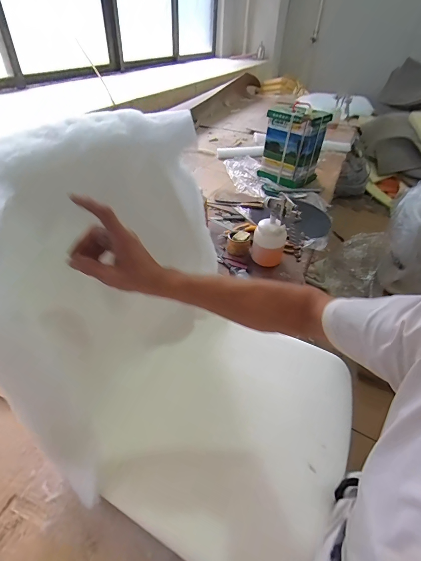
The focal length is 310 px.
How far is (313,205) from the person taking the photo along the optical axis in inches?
54.97

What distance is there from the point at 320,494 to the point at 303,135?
135.0 centimetres

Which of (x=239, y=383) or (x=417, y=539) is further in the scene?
(x=239, y=383)

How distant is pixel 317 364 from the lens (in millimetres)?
681

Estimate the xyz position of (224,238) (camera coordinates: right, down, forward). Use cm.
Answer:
(5.3, -15.7, 113.4)

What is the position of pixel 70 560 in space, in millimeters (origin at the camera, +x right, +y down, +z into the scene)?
(-220, 441, 480)

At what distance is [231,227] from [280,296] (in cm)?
84.0

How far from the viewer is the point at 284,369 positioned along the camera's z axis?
0.70 metres

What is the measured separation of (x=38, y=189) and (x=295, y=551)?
25.34 inches

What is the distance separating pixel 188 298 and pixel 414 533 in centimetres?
32.6

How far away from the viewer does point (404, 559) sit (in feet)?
0.73

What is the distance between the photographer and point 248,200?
137.3cm

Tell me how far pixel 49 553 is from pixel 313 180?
1.69 meters

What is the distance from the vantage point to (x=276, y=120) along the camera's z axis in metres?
1.39

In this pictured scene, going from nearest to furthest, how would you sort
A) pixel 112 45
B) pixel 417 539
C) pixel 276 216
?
pixel 417 539 < pixel 276 216 < pixel 112 45

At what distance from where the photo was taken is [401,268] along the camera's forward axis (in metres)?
1.73

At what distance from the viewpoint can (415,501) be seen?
0.23 m

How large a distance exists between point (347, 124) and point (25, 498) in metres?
2.78

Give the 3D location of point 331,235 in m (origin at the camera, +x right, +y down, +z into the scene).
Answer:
(1.012, -0.380, 2.552)

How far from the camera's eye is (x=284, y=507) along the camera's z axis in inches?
19.20

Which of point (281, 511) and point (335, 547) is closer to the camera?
point (335, 547)

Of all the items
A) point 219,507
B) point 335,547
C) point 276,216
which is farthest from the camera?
point 276,216

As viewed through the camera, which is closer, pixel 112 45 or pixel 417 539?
pixel 417 539
